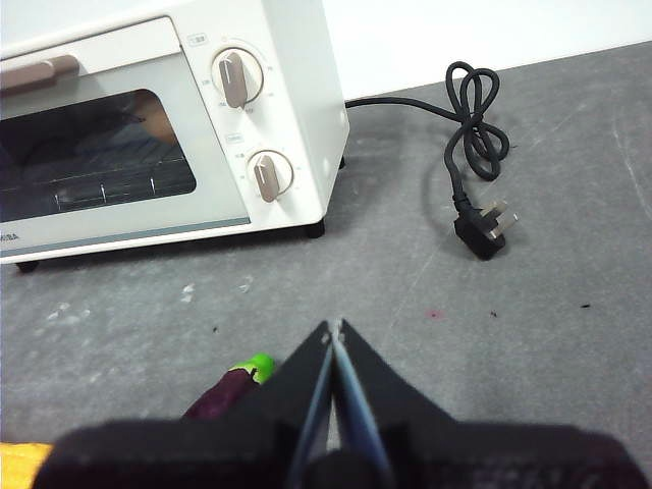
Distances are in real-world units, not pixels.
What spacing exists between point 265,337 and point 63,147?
0.754ft

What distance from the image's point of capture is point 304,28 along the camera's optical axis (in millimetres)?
380

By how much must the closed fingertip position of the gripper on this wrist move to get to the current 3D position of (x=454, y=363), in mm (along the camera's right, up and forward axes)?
(69, -43, 128)

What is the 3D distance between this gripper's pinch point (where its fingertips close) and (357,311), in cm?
18.6

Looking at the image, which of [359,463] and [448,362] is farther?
[448,362]

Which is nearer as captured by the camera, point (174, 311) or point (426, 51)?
point (174, 311)

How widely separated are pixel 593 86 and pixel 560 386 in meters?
0.46

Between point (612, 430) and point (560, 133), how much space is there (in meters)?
0.35

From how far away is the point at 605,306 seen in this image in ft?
0.89

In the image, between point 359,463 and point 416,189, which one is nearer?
point 359,463

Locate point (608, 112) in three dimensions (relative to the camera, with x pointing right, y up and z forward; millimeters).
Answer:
(292, 139, 492)

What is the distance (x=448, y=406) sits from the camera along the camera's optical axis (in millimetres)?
240

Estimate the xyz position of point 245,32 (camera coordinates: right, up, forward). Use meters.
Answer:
(-0.058, 0.137, 0.300)

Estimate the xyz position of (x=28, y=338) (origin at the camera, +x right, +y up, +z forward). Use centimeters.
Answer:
(-25.1, -7.9, 37.8)

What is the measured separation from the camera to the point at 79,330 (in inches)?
14.63

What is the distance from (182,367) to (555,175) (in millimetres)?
345

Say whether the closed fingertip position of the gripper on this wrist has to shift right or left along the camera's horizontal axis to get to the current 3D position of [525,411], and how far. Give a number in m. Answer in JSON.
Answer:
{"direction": "right", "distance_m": 0.095}

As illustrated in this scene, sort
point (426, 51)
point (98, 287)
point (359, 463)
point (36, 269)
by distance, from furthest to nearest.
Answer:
point (426, 51) > point (36, 269) > point (98, 287) > point (359, 463)

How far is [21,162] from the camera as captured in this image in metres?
0.39

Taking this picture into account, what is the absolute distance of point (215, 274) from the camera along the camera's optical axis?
1.301 feet

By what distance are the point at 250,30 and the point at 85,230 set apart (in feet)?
0.80

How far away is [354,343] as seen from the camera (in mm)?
112

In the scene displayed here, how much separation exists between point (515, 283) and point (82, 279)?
387 millimetres

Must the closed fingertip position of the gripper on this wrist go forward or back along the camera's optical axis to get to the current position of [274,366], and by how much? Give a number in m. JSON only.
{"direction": "forward", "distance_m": 0.151}

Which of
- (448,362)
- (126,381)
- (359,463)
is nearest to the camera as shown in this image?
(359,463)

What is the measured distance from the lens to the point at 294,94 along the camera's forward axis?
33.4 centimetres

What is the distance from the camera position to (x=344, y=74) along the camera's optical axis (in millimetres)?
731
